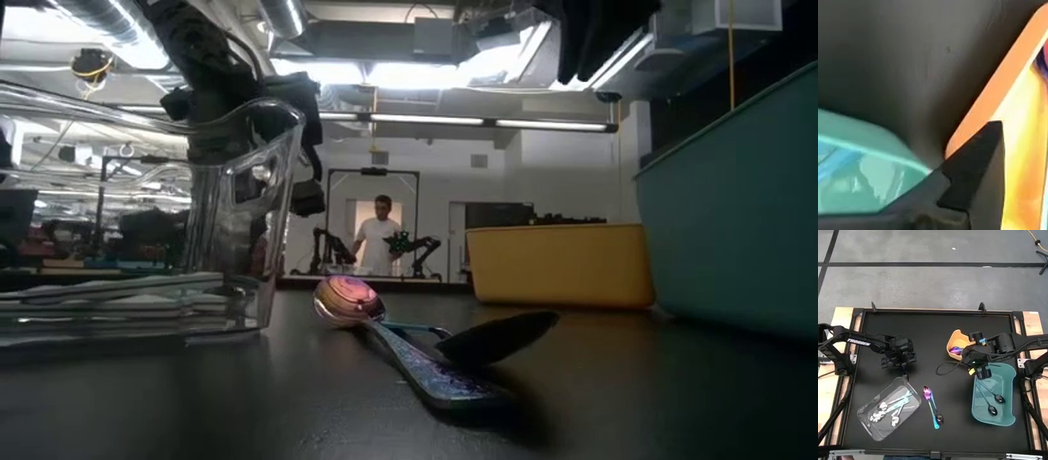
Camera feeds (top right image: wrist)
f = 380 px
Give me the depth of pixel [1042, 60]. Answer: About 32.8 cm.
i need the depth for pixel [828, 73] Answer: About 31.1 cm.
What is the distance between the camera and pixel [939, 0]? Answer: About 31.0 cm.
